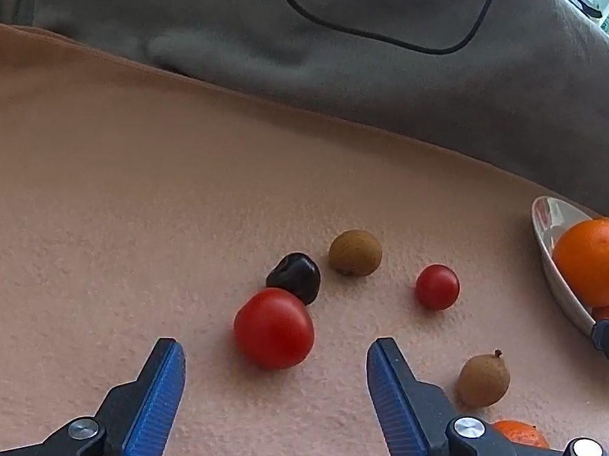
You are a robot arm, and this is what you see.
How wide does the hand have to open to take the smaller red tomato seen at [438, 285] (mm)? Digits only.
26
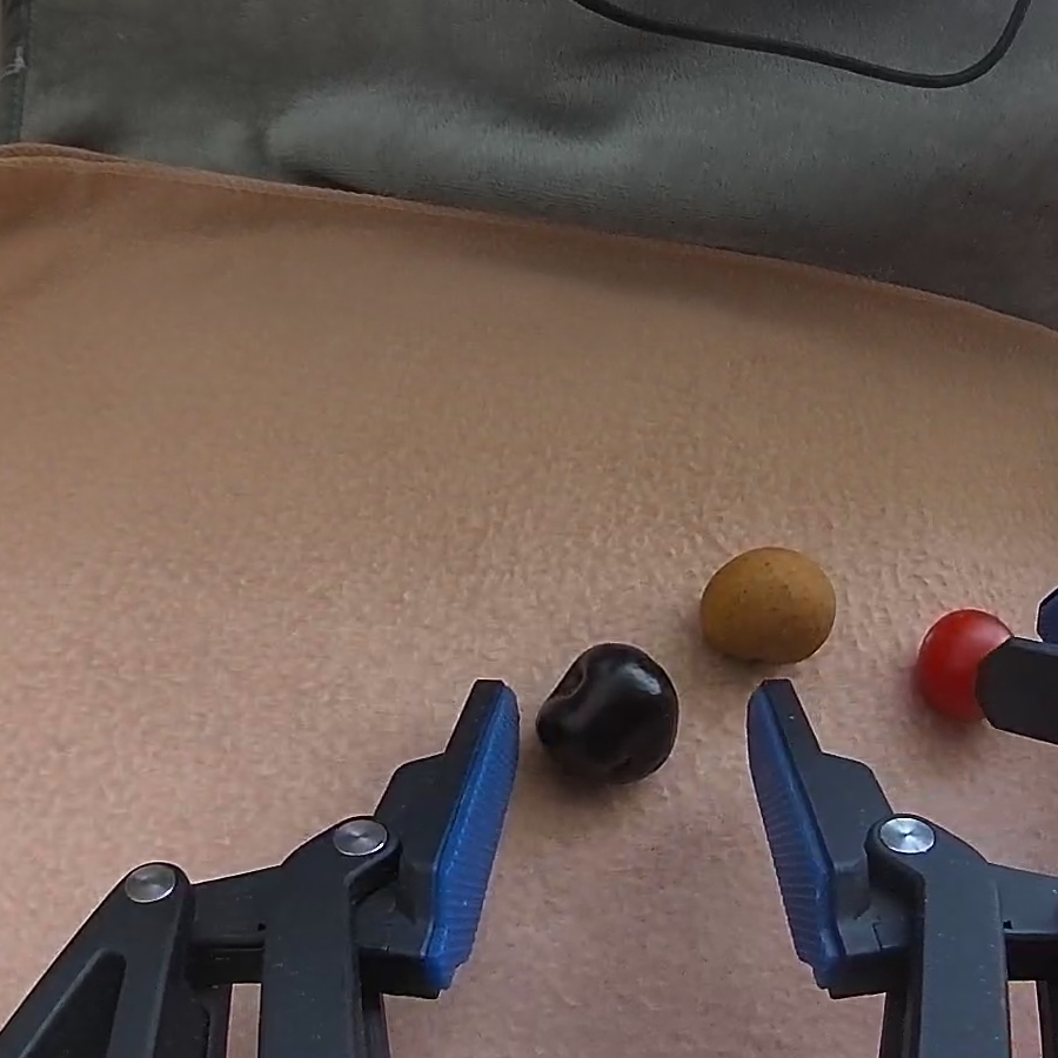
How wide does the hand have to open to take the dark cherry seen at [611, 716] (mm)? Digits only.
24
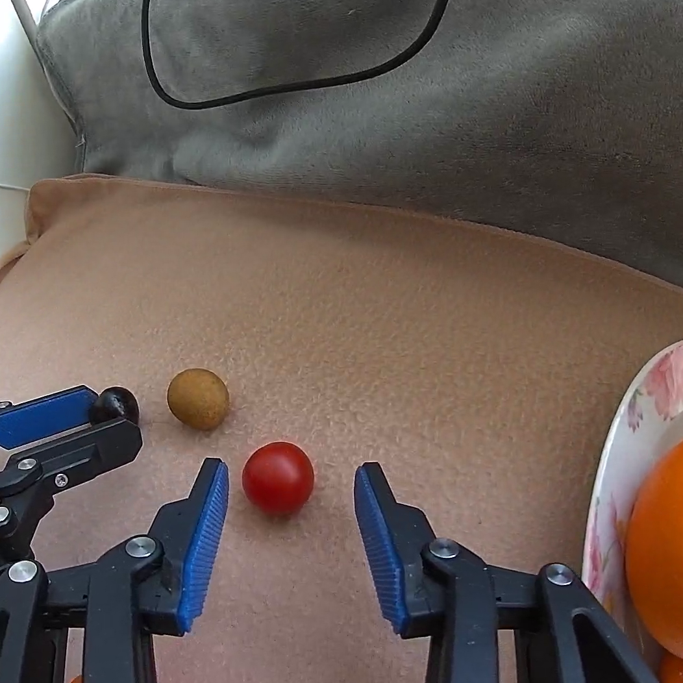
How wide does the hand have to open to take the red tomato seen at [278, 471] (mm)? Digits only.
25
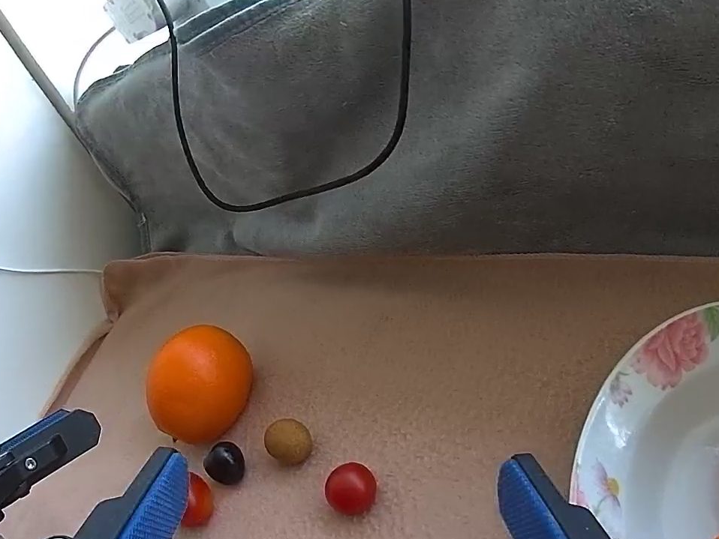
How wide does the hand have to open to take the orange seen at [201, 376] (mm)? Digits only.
66
